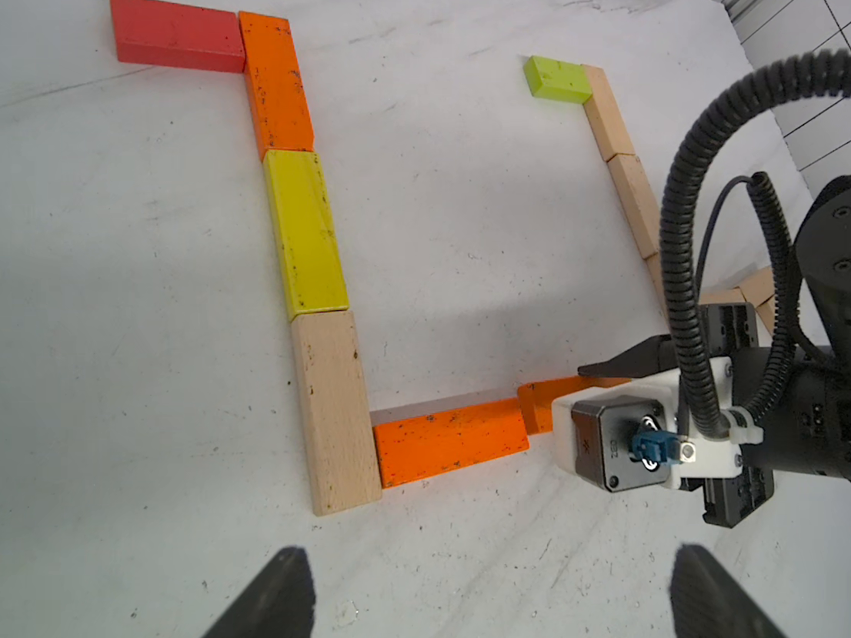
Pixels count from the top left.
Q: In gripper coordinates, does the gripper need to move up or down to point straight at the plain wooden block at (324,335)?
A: Down
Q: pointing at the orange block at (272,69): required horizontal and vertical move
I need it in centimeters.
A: Left 11.9 centimetres; up 5.2 centimetres
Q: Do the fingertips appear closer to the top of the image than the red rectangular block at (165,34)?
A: No
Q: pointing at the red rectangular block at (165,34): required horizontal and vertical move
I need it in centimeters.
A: Left 16.4 centimetres; up 7.1 centimetres
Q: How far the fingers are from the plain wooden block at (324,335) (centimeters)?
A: 18.2 centimetres
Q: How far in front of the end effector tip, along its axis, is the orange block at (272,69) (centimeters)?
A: 25.3 centimetres
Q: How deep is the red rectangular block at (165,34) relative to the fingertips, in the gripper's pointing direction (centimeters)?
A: 23.1 centimetres
